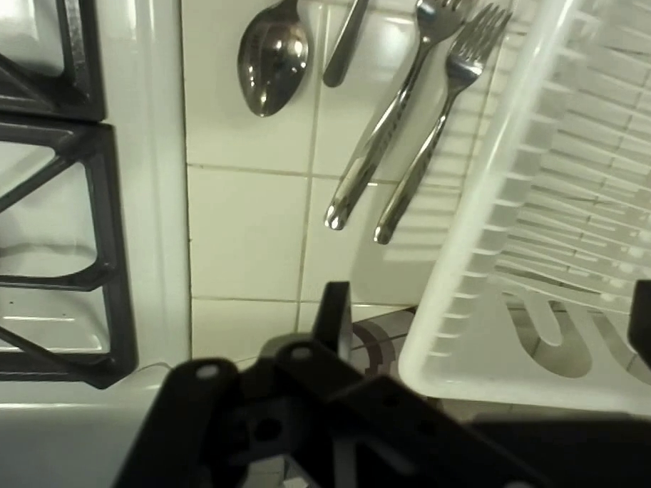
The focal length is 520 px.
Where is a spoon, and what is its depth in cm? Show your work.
Position in the image: (274, 52)
Opposite edges: (239, 48), (308, 44)
Size in pixels = √((308 − 239)² + (48 − 44)²) = 69 px
Physical size ≈ 3.8 cm
Distance = focal length × physical size ÷ size in pixels = 520 × 3.8 ÷ 69 = 28.6 cm
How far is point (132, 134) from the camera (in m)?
0.332
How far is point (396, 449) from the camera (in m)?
0.081
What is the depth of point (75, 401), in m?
0.447
